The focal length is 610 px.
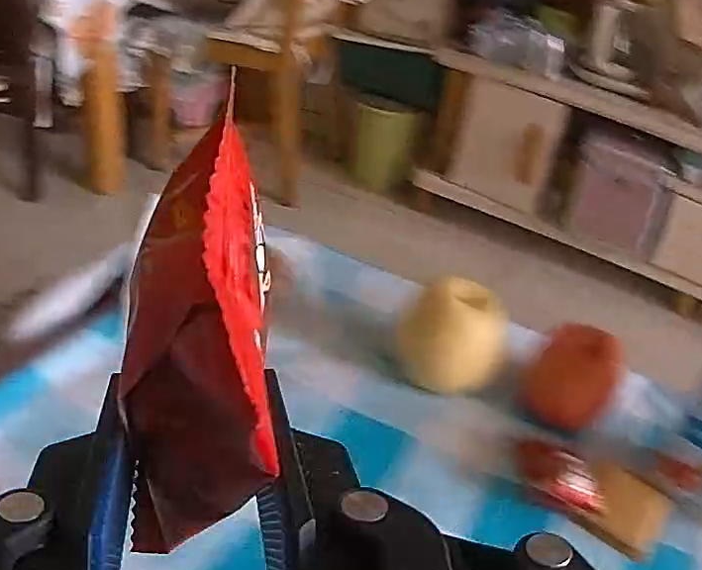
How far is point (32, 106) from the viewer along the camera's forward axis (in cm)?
126.9

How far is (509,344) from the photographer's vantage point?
48.6 cm

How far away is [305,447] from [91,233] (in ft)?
4.521

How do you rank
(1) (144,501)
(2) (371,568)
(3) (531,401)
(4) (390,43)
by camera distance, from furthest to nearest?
(4) (390,43), (3) (531,401), (1) (144,501), (2) (371,568)

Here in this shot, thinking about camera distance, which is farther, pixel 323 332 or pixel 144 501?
pixel 323 332

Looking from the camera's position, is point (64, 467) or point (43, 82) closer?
point (64, 467)

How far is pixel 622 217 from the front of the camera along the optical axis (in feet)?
4.265

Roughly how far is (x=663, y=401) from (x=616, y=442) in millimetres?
78

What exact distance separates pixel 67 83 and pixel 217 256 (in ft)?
4.778

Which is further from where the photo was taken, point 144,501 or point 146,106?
point 146,106

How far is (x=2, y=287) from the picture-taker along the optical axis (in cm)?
111.7

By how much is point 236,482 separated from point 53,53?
1420mm

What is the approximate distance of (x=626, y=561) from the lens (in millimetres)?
328

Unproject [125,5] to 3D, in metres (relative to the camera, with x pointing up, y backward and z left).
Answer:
(0.687, -1.295, 0.525)

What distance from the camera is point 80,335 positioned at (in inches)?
16.08

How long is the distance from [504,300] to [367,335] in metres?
0.927

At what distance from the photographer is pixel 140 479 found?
0.318 ft

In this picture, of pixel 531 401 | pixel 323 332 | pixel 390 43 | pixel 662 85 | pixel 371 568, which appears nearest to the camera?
pixel 371 568

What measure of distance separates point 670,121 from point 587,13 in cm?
33.7

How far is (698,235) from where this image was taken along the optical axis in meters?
1.240

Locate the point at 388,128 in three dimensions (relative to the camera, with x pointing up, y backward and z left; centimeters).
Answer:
(40.7, -156.8, -10.9)

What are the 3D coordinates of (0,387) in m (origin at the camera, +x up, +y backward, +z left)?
(-0.072, -0.348, 0.226)

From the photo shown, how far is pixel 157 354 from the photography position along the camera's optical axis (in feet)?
0.282
